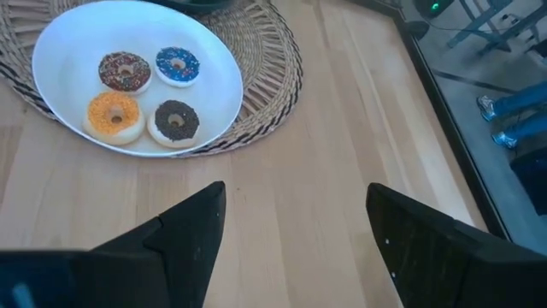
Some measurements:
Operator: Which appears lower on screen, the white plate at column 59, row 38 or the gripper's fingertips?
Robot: The gripper's fingertips
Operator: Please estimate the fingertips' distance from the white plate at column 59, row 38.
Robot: About 300 millimeters
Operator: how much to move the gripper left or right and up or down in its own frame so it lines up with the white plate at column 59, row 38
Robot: Left: 219 millimeters and up: 66 millimeters
